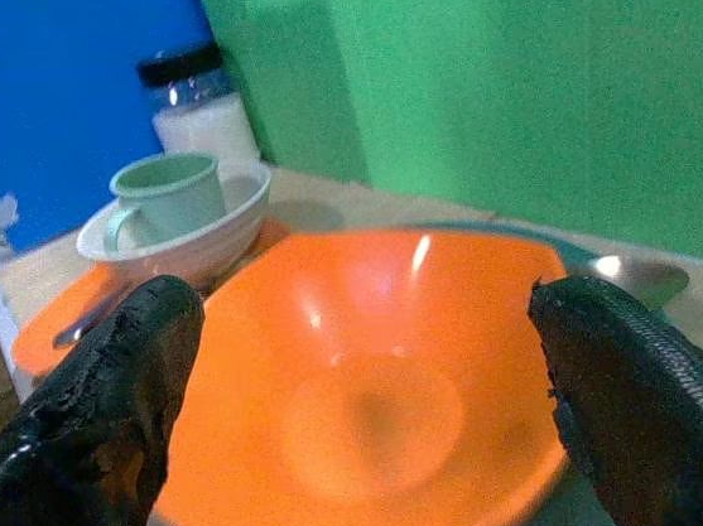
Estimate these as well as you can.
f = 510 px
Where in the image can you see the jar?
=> (198, 104)
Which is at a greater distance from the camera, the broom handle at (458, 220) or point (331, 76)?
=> The camera can't see the broom handle from here.
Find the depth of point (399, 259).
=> 0.266 metres.
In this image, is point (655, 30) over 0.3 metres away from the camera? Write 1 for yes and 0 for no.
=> 0
